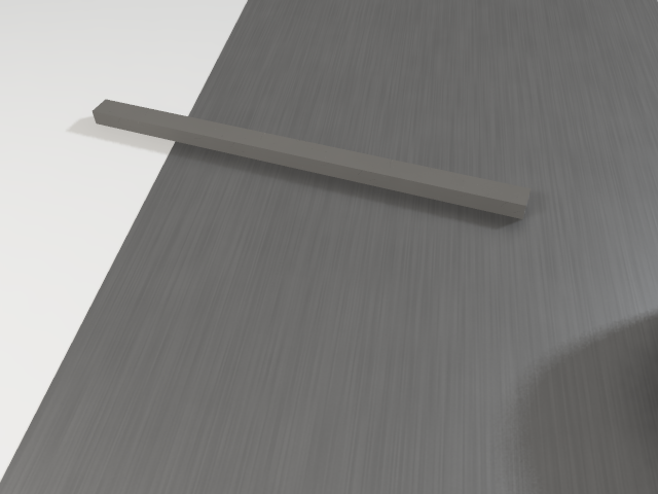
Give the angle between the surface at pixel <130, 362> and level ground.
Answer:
Approx. 0°.
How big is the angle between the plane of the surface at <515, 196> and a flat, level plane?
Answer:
Approx. 0°.
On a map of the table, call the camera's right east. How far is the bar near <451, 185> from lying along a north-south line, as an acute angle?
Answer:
Approx. 66°.
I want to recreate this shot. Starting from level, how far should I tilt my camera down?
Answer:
Approx. 44°.
